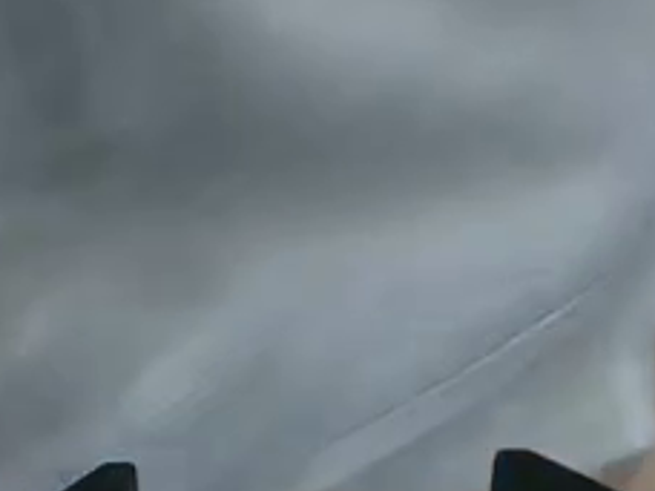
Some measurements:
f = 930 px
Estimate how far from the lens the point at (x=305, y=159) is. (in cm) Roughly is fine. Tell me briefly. Somewhere near 17 cm.
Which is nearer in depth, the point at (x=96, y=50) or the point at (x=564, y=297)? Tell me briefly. Should be the point at (x=96, y=50).
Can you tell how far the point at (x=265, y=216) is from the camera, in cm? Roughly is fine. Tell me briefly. Approximately 17 cm.
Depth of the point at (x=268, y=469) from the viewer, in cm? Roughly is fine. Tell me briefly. 16 cm, roughly.
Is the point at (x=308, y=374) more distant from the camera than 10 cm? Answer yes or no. yes
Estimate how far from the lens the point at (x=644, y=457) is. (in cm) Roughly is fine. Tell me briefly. Maybe 19 cm.
